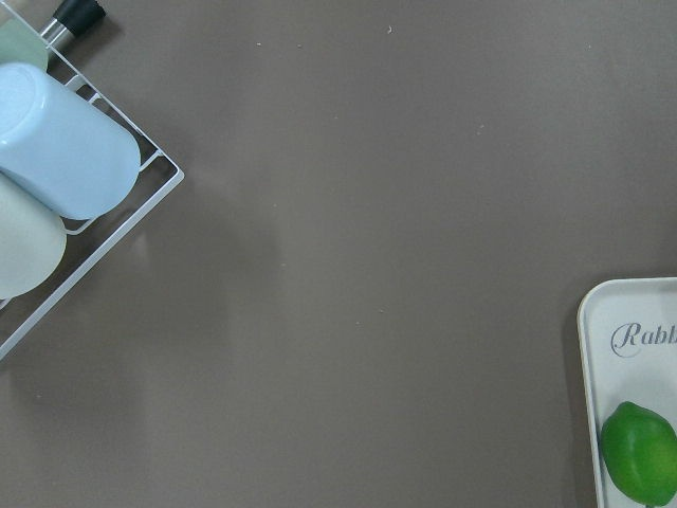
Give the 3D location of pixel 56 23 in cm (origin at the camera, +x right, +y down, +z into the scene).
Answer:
(-23.4, -19.3, 40.6)

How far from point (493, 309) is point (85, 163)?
1.018ft

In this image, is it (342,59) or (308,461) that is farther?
(342,59)

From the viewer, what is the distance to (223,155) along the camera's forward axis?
0.415 metres

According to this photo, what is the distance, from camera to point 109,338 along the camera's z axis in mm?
392

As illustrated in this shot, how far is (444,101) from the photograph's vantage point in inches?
16.67

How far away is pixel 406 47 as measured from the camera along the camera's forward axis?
0.431 metres

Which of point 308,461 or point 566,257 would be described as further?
point 566,257

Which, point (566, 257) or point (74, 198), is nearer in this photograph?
point (74, 198)

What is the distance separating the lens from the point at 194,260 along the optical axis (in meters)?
0.401

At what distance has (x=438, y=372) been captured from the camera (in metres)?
0.386

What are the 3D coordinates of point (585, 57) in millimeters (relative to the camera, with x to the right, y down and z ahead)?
(218, -176, 434)

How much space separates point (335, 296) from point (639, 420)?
233 mm

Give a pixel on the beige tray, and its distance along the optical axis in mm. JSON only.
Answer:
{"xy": [623, 387], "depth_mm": 369}

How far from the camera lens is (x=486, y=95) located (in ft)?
1.395

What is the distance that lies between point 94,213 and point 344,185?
189 mm

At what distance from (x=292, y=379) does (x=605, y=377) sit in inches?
9.38

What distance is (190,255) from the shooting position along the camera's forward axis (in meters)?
0.402
